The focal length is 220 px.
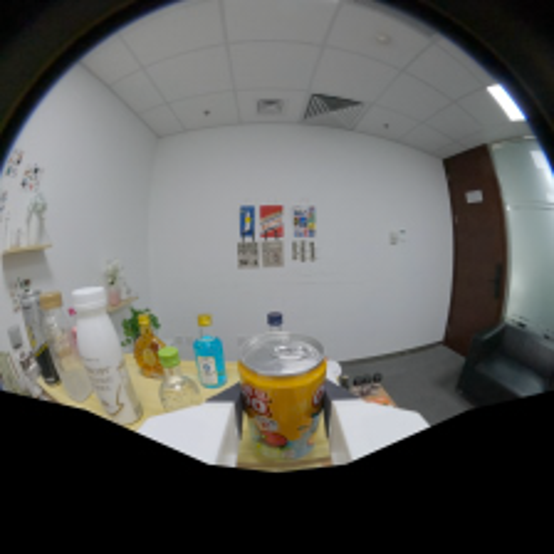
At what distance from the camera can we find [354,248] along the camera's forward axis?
199.9cm

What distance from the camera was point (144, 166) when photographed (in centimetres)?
159.2

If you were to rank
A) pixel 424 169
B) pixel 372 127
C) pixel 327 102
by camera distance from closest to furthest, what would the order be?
1. pixel 327 102
2. pixel 372 127
3. pixel 424 169

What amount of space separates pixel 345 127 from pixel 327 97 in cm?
57.3

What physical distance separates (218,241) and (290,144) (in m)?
1.180

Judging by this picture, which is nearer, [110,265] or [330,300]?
[110,265]

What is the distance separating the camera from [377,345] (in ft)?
7.096

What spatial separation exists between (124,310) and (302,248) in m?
1.659

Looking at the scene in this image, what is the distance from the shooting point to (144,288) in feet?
5.857

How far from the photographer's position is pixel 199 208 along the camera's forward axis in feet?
6.071

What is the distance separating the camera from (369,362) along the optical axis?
7.127ft

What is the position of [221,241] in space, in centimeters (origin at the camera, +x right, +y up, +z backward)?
(-50.8, 34.1, -190.4)

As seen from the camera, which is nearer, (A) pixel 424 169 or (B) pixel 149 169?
(B) pixel 149 169

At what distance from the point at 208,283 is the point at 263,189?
1.007m

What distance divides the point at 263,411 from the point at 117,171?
1884 mm

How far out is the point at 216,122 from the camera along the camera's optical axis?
65.40 inches

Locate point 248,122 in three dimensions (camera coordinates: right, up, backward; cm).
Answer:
(-28.6, 156.7, -173.4)

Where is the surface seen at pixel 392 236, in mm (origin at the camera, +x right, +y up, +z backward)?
(1203, 444, -2012)

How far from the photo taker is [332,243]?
1978 millimetres

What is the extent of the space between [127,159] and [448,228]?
11.754 feet

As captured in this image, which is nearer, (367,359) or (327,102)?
(327,102)

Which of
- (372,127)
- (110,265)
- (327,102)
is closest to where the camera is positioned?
(110,265)

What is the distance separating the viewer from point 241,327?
2.021 meters
